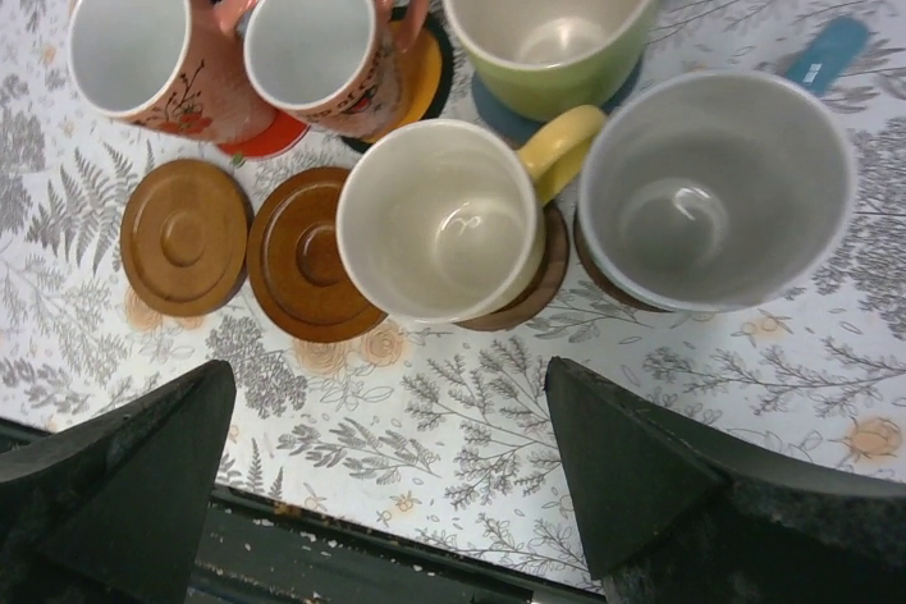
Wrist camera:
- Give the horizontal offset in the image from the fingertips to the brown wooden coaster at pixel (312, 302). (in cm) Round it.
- Close to 5 centimetres left.
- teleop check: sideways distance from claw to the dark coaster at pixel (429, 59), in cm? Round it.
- Approximately 2 centimetres right.
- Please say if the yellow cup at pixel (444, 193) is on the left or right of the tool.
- Right, judging by the image.
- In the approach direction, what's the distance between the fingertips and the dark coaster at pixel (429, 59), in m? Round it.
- Around 0.24 metres forward.
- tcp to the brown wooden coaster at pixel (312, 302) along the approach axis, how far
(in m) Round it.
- 0.14 metres.
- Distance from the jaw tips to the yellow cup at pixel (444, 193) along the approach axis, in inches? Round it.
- Roughly 6 inches ahead of the tips.
